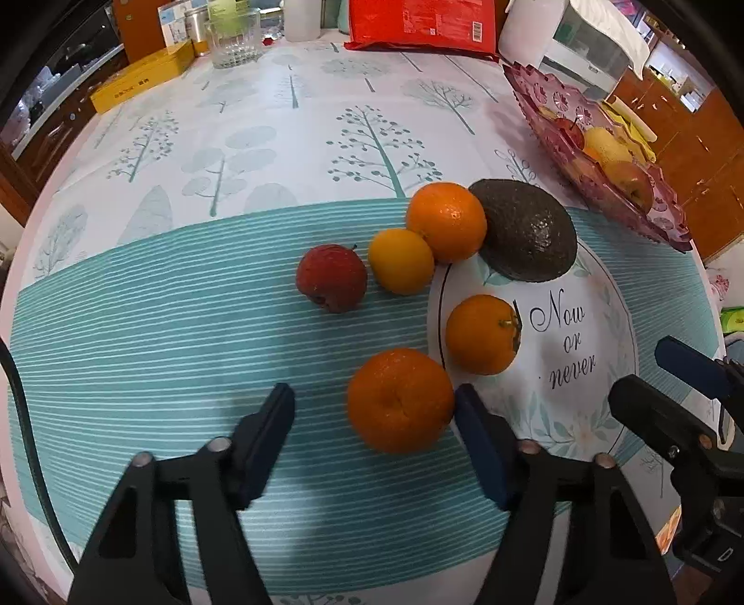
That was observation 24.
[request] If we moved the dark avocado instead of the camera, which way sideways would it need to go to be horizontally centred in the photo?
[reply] left
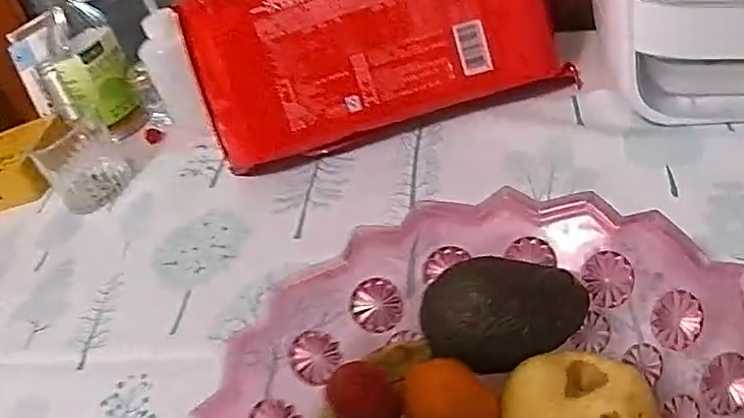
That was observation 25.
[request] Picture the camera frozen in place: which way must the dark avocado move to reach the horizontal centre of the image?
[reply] left
